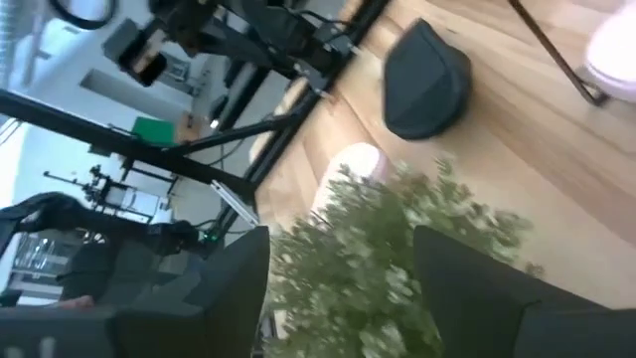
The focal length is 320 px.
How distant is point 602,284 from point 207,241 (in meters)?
0.856

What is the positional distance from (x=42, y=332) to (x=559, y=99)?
389 millimetres

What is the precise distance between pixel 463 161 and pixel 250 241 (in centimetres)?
33.6

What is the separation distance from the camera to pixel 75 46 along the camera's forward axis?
5074mm

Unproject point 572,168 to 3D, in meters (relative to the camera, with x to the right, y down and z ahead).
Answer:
(0.223, -0.011, 0.278)

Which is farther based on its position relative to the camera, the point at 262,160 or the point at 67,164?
the point at 67,164

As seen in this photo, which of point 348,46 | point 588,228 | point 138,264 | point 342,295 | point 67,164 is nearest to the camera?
point 342,295

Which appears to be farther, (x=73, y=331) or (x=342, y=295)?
(x=342, y=295)

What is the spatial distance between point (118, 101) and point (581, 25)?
633.2cm

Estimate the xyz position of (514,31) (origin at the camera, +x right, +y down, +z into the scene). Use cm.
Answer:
(23.0, -17.4, 37.1)

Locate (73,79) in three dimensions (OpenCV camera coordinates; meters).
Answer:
(-3.845, -1.624, 5.079)

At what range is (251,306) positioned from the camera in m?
0.083

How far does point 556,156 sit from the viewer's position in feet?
0.955

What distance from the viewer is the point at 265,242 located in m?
0.095

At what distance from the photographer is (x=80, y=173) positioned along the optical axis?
16.561 feet

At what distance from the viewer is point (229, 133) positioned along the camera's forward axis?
0.707 metres

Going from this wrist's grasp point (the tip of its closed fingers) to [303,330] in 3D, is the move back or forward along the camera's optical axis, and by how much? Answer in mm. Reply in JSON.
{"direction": "forward", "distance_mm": 63}

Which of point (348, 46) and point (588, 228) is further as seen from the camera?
point (348, 46)

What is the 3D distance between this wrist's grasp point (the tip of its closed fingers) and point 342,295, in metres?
0.077

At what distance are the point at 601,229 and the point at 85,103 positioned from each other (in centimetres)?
638.4

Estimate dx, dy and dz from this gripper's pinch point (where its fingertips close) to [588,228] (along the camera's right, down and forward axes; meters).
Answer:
(0.207, 0.019, 0.146)

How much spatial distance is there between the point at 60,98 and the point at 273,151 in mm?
5816

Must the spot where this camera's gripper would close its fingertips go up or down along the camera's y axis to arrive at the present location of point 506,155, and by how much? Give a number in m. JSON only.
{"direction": "up", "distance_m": 0.045}

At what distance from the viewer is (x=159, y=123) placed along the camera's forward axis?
220.69 inches

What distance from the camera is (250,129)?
71.2 centimetres

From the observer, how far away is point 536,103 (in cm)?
32.2

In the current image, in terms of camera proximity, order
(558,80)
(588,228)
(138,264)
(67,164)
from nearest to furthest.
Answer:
1. (588,228)
2. (558,80)
3. (138,264)
4. (67,164)
